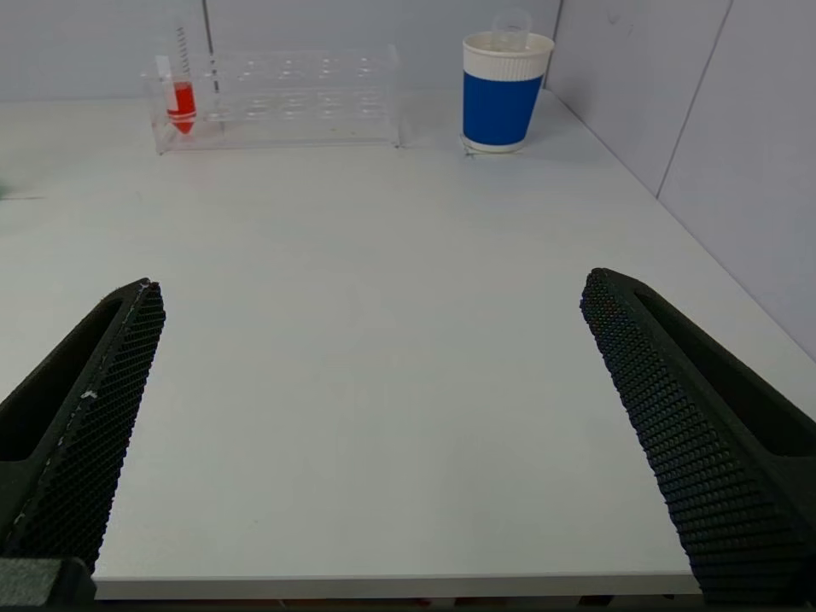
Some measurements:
How far away from the viewer does the blue cup at x=502, y=73 sit? In cm, please.
46.7
What's your best estimate of how long the blue cup at x=502, y=73 is? In cm, please.
8.9
Can I get the width of the blue cup at x=502, y=73? In cm, please.
6.3
